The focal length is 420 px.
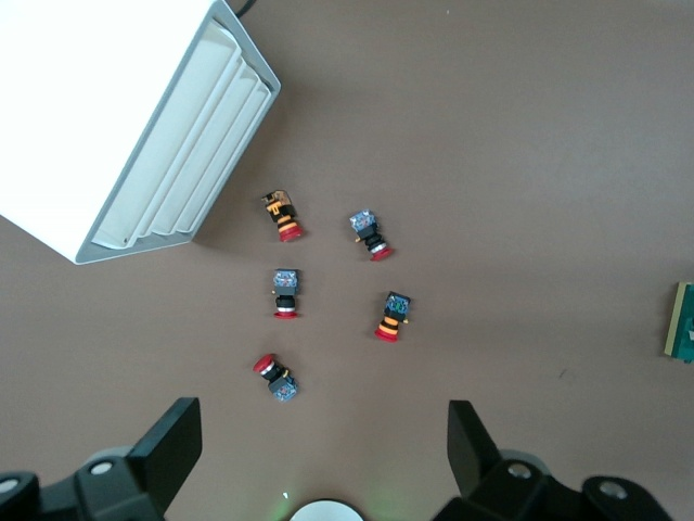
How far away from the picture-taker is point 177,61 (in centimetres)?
36.5

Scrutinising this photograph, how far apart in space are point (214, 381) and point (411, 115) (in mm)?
540

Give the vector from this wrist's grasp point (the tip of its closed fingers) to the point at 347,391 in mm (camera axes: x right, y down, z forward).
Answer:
(5, 150, 543)

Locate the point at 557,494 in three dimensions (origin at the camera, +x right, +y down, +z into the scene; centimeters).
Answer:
(5.1, 5.6, 10.3)

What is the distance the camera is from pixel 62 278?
69.1cm

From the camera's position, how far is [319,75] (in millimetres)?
638

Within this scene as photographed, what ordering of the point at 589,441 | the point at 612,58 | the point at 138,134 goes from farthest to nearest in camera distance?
the point at 589,441, the point at 612,58, the point at 138,134

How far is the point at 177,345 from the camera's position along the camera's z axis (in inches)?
27.69

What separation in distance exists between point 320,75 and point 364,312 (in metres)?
0.38

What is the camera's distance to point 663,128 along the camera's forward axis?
0.64 m

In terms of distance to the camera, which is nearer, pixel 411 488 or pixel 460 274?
pixel 460 274

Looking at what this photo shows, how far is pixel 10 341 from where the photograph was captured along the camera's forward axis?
0.71m

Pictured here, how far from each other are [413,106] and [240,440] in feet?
2.04

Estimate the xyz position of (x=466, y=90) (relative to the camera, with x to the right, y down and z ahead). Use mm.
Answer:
(177, -265, 636)

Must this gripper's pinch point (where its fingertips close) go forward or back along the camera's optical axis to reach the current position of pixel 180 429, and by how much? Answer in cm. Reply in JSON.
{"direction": "back", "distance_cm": 3.0}

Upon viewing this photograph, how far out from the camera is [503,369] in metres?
0.70

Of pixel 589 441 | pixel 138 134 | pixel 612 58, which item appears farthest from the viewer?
pixel 589 441

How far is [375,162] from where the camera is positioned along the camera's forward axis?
0.65m

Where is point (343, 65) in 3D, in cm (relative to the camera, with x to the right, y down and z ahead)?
(-1.1, -30.2, 63.5)

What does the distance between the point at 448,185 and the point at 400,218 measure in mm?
90

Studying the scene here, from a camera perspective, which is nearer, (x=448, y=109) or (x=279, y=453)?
(x=448, y=109)

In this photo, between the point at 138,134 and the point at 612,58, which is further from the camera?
the point at 612,58

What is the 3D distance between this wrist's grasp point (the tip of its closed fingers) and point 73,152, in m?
0.36

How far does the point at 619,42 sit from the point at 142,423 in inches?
38.61

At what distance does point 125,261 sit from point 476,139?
0.59m

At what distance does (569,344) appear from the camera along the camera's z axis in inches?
27.07

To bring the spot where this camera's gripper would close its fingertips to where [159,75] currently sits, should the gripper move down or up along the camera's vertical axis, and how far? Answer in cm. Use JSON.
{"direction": "up", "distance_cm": 23.0}
